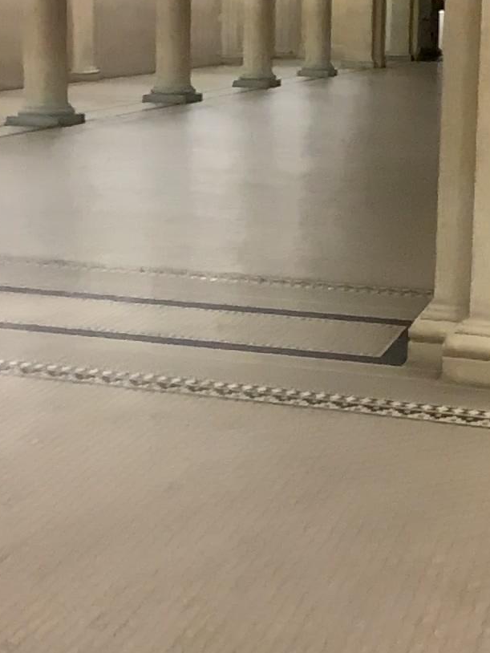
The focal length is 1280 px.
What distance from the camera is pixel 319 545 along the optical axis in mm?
3737

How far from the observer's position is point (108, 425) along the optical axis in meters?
4.76

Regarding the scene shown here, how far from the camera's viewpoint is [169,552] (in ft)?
12.1

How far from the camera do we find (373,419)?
4852 millimetres

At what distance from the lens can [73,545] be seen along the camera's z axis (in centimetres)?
373
